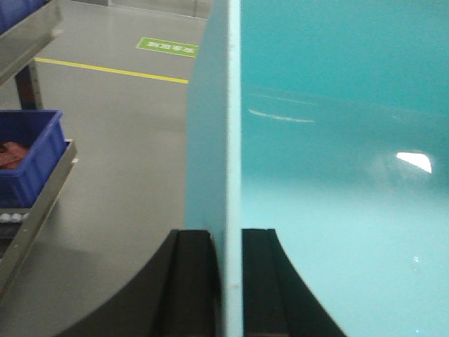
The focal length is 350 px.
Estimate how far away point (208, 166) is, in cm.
15.2
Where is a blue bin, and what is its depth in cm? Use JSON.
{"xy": [36, 130], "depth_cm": 158.0}
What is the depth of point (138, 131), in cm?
183.6
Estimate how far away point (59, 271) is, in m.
1.251
